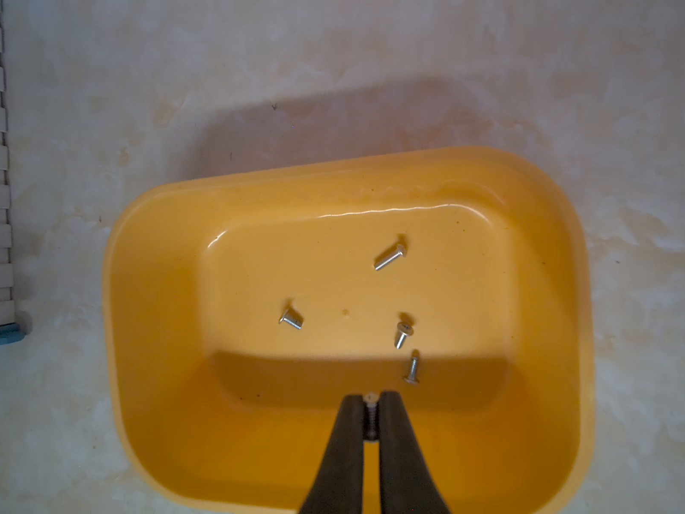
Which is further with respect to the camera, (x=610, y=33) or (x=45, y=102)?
(x=45, y=102)

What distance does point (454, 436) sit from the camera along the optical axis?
0.174 m

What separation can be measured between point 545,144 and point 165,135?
276mm

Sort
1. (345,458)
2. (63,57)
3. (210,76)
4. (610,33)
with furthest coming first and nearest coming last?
(63,57), (210,76), (610,33), (345,458)

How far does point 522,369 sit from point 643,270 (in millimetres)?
92

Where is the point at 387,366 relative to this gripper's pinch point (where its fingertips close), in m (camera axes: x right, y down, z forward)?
(0.023, 0.021, 0.103)

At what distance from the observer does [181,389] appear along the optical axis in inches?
8.27

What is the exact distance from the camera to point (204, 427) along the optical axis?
20.6 cm

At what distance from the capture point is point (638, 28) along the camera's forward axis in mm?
154

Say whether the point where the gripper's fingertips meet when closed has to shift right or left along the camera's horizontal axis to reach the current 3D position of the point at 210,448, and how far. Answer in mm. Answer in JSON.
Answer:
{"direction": "left", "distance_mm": 92}

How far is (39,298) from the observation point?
0.924 ft

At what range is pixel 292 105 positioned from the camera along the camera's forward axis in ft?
0.696

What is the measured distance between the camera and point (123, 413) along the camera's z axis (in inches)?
6.99

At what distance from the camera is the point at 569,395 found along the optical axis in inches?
4.87

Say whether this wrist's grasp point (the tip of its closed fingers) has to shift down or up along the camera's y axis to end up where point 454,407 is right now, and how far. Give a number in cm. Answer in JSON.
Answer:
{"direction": "down", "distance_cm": 4.4}

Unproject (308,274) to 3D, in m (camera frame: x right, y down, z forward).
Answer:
(-0.023, 0.011, 0.210)

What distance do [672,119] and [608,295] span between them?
103 mm

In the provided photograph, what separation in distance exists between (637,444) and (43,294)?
46.7cm

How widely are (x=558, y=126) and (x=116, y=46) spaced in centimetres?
33.7

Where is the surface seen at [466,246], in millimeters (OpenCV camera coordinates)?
(81, -6, 181)

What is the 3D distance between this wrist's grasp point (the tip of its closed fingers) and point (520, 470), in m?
0.103

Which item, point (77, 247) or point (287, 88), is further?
point (77, 247)

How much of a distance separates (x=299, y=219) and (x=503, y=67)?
16.3cm

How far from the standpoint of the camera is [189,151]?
236 mm

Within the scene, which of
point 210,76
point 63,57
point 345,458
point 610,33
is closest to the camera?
point 345,458

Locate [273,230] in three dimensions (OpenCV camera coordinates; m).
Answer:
(-0.049, -0.018, 0.214)
